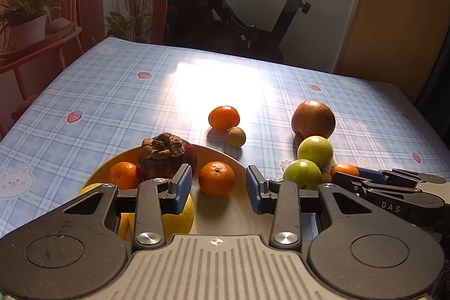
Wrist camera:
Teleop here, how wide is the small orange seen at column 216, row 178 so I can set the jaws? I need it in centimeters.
3.7 centimeters
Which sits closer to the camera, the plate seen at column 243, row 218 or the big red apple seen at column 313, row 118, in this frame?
The plate
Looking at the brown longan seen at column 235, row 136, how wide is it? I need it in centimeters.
2.6 centimeters
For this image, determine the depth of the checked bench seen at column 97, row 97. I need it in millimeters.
351 millimeters
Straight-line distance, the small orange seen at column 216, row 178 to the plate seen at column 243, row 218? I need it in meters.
0.053 meters
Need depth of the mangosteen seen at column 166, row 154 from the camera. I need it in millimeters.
206 millimeters
